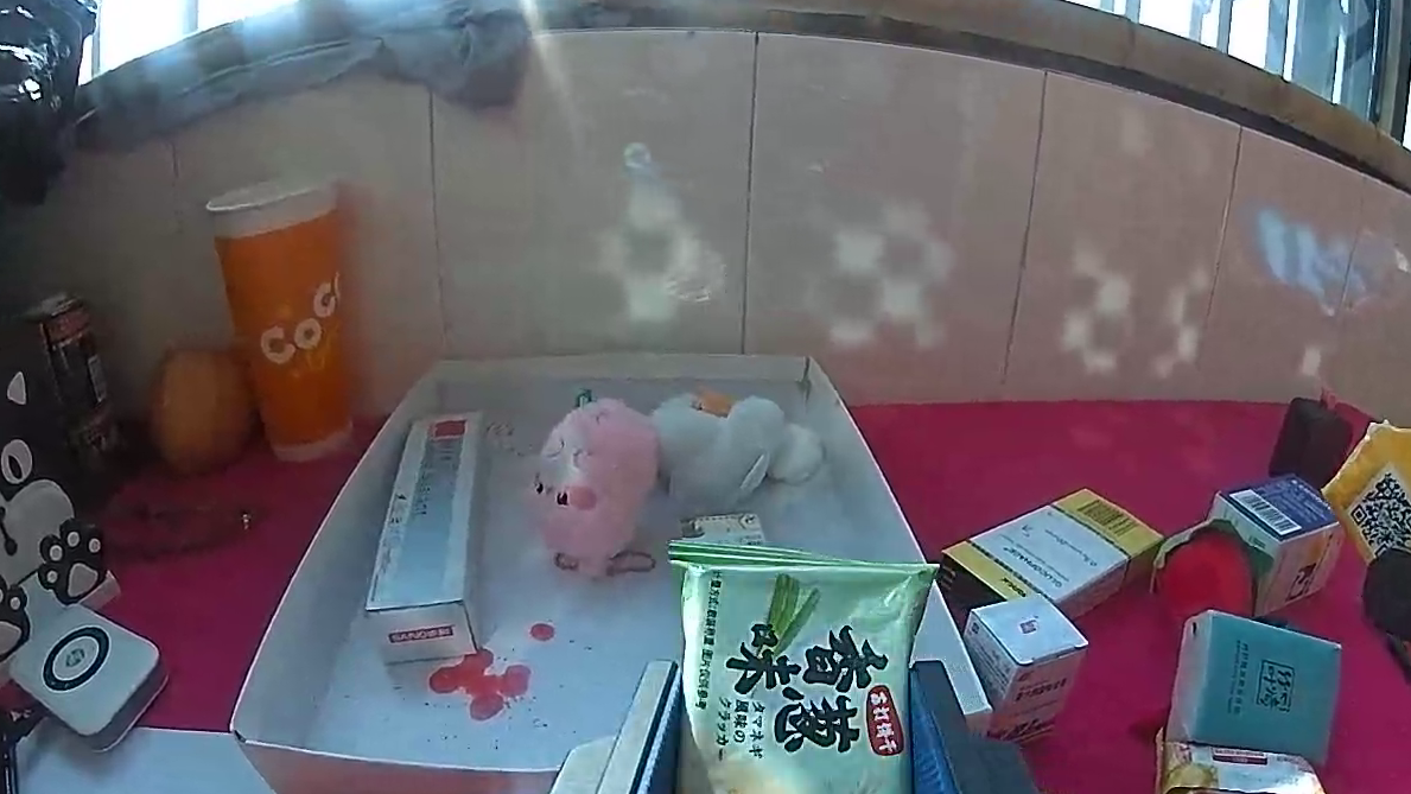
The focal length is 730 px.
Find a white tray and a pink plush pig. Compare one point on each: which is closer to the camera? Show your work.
White tray: at (338, 726), depth: about 23.1 cm
Pink plush pig: at (596, 475), depth: about 30.7 cm
Depths: 23.1 < 30.7
Closer to the camera: white tray
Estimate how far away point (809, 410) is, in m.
0.465
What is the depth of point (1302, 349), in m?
0.586
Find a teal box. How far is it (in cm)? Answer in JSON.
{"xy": [1254, 684], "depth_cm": 23.0}
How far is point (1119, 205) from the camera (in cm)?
48.1
